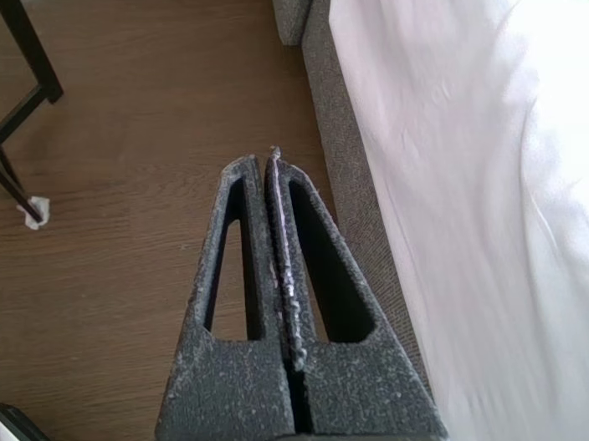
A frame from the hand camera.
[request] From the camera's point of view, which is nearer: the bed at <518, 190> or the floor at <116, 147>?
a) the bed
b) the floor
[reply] a) the bed
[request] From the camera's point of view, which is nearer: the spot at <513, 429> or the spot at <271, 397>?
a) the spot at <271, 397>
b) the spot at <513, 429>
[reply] a) the spot at <271, 397>
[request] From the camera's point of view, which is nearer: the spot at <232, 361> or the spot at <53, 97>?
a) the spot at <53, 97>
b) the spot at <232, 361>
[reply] b) the spot at <232, 361>
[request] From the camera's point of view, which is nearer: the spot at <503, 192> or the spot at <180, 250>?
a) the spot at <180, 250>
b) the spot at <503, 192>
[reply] b) the spot at <503, 192>
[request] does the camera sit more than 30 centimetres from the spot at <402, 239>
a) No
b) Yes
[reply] b) Yes
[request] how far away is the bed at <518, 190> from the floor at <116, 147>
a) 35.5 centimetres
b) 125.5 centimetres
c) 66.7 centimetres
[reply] c) 66.7 centimetres
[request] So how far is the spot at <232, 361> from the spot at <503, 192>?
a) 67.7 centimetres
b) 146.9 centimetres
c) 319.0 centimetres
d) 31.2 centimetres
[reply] d) 31.2 centimetres
